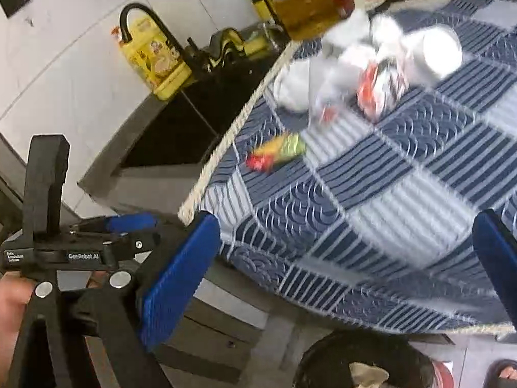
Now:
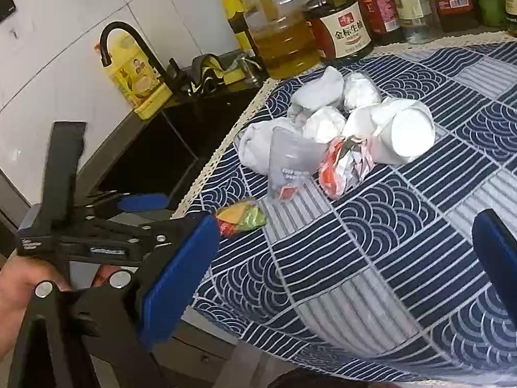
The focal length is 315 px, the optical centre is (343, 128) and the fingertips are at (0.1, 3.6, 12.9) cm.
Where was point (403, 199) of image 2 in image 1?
[441, 111]
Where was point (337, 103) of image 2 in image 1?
[366, 39]
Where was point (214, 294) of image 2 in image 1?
[255, 229]
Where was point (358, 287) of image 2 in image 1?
[409, 188]
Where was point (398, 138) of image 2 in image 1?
[429, 53]
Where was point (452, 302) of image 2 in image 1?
[506, 187]
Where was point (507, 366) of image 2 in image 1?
out of view
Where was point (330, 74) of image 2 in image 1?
[356, 17]
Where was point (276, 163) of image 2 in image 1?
[315, 90]
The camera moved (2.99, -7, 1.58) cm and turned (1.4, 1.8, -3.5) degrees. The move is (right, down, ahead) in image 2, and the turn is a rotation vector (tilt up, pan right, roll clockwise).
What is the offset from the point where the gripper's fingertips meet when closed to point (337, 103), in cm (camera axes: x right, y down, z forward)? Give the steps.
In image 1: (366, 39)
Lens distortion: small
Without the rotation = (366, 39) rotated by (-1.4, -1.8, 3.5) degrees = (361, 49)
Parallax in y = 49 - 103 = -54 px
Pixels from centre = 49 - 128 = -79 px
Depth = (focal length · move down - pixels from centre · move ahead) / parallax = (315 · (-7) - (-79) · 1.58) / (-54) = (-2205 - (-124.82)) / (-54) = -2080.18 / (-54) = 38.5 cm
Right of the camera = (x - centre x) · depth / focal length = (337 - 343) · 38.5 / 315 = -0.7 cm
Down from the camera = (y - centre y) · depth / focal length = (103 - 128) · 38.5 / 315 = -3.1 cm
Offset = (right, down, depth) - fingertips = (-0.7, -3.1, 38.5) - (0.1, 3.6, 12.9) = (-0.8, -6.7, 25.6) cm
Would closing now pinch that exact spot? no
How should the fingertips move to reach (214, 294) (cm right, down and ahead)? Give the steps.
In image 1: (255, 229)
Lens distortion: too large to triangulate
Depth ≈ 26.6 cm
Right of the camera ≈ -13.1 cm
Down from the camera ≈ 16.8 cm
Offset = (right, down, depth) - fingertips = (-13.1, 16.8, 26.6) - (0.1, 3.6, 12.9) = (-13.2, 13.2, 13.7) cm
Would closing now pinch that exact spot? no
